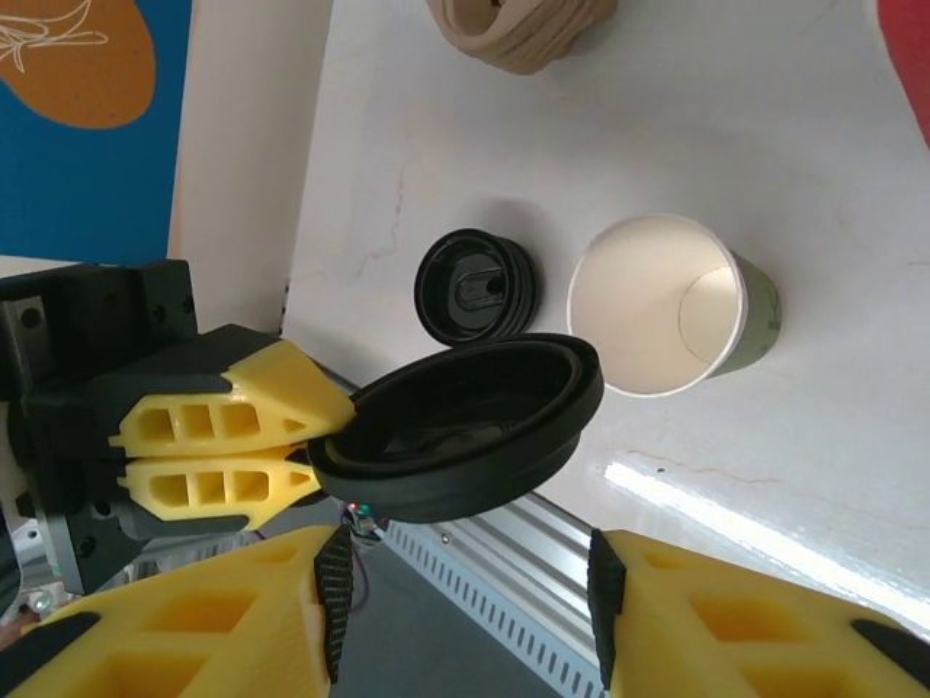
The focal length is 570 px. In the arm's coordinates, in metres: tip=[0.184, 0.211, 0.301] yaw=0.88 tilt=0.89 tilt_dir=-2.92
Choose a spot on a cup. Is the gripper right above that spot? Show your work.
Cup: at (676, 313)
Going straight down, the gripper lands at: (853, 425)
Offset right in the picture ≈ -0.093 m
Offset up in the picture ≈ 0.065 m
Picture right, in the arm's axes = (cos(yaw), sin(yaw)) = (cos(0.88), sin(0.88)) = (0.637, 0.771)
Picture up, in the arm's axes = (-sin(yaw), cos(yaw)) = (-0.771, 0.637)
Move = offset right · picture right + offset up · picture up = -0.093 · (0.637, 0.771) + 0.065 · (-0.771, 0.637) = (-0.109, -0.030) m
Target = tip + move = (0.184, 0.211) + (-0.109, -0.030) = (0.075, 0.181) m
Length of the move = √((-0.109)² + (-0.030)²) = 0.113 m
Lined up (within 0.02 m)? 0.113 ≥ 0.02, so no
